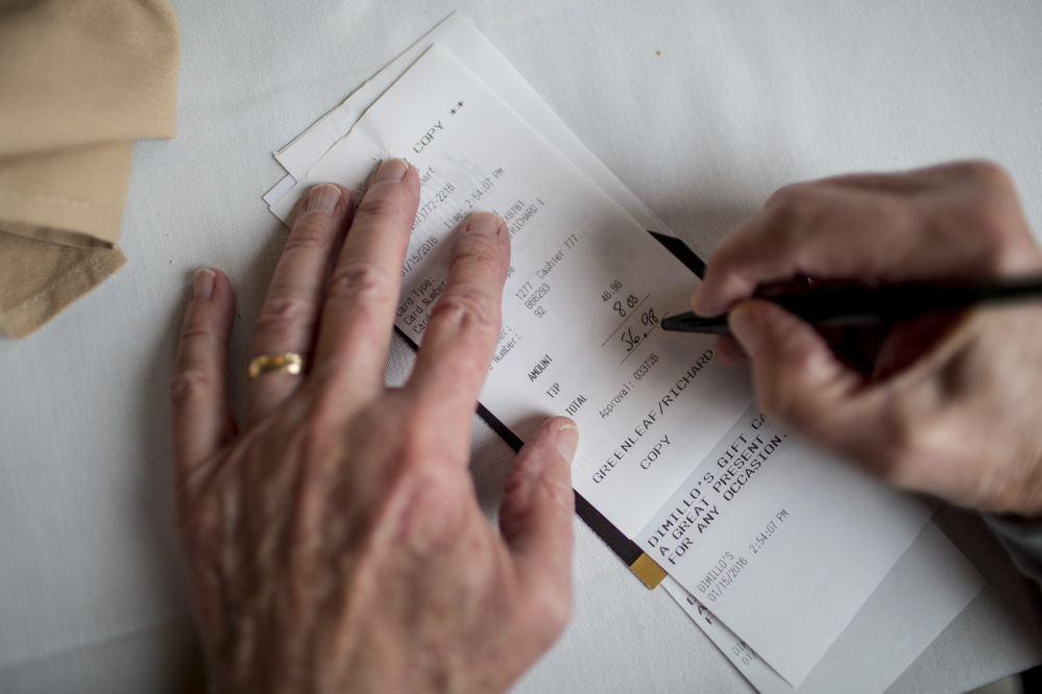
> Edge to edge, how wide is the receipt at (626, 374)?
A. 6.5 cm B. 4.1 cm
A. 6.5 cm
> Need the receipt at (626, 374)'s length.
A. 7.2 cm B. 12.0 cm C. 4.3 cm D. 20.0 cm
D. 20.0 cm
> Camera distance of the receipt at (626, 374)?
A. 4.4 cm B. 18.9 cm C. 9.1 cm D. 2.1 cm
B. 18.9 cm
